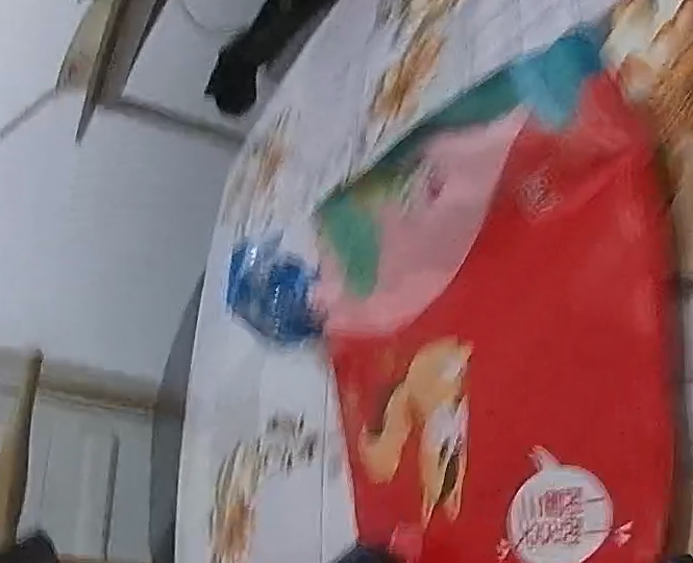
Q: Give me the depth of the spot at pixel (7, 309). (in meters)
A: 1.45
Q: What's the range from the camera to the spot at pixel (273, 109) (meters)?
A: 0.66
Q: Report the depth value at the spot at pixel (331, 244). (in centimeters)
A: 23
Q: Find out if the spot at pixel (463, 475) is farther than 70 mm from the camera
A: yes
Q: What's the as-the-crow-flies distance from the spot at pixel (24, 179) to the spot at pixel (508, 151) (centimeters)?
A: 166
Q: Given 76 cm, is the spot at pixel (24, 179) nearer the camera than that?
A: no
